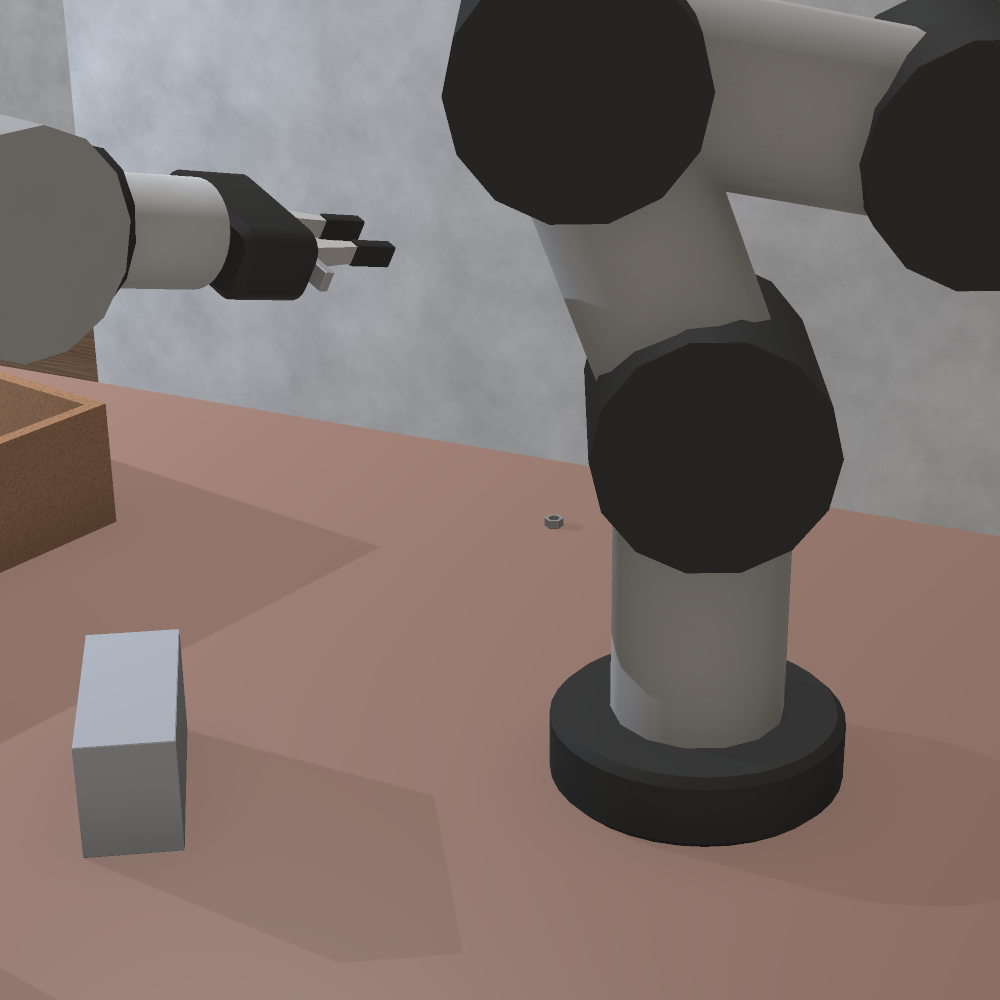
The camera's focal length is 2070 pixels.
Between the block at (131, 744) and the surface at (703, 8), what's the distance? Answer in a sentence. The estimated distance from the surface at (703, 8) to the block at (131, 744) is 38.5 centimeters.
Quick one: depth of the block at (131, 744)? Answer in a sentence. The distance from the camera to the block at (131, 744) comes out to 88.0 centimeters.
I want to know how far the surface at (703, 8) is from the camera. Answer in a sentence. Along the camera's viewing axis, the surface at (703, 8) is 81.0 centimeters out.
